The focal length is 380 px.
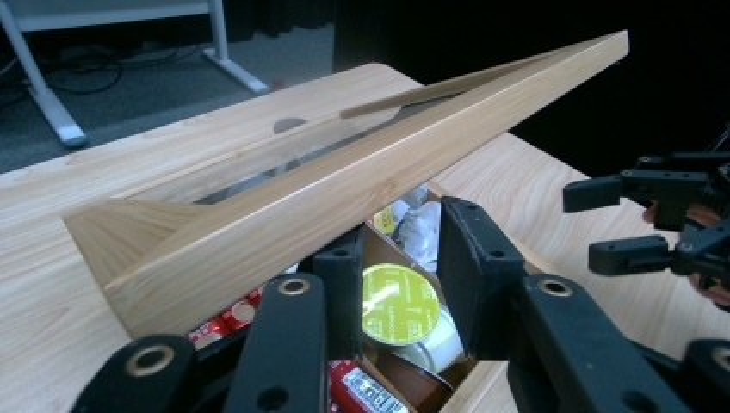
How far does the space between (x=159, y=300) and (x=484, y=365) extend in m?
0.19

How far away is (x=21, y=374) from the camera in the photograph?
0.23m

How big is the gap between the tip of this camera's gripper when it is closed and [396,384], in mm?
138

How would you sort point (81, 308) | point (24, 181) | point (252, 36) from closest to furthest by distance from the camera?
point (81, 308)
point (24, 181)
point (252, 36)

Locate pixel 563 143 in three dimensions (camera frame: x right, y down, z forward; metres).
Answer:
(0.456, -0.145, 0.854)

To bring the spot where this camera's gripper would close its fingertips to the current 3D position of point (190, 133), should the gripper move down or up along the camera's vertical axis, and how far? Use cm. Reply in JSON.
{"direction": "up", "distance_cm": 9.2}

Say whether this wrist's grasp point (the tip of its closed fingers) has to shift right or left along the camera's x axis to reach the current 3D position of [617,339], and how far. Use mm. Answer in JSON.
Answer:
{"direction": "right", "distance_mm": 28}

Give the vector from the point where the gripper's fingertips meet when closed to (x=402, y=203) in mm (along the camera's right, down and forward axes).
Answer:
(20, -10, 189)

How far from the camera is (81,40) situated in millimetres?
1844

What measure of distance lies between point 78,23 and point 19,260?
1.69 m

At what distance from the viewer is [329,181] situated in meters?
0.08

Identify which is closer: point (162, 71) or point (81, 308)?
point (81, 308)

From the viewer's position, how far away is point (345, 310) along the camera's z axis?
8.0cm

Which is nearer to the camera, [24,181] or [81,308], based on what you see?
[81,308]

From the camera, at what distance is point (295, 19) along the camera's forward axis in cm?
236.1

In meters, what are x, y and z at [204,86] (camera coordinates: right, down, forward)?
(-0.753, -0.561, 1.739)

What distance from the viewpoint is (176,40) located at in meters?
2.02

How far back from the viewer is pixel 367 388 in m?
0.19

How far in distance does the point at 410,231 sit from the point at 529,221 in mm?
196

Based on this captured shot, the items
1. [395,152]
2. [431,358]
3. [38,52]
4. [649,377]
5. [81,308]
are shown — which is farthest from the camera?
[38,52]

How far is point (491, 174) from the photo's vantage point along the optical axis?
0.46m

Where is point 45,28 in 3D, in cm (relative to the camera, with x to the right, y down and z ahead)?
(-123.7, -69.2, 143.8)

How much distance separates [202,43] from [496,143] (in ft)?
6.84

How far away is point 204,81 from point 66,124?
0.61 metres

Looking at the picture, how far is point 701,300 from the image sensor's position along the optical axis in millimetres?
367

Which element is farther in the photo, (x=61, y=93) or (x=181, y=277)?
(x=61, y=93)

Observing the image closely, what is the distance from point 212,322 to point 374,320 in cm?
8.6
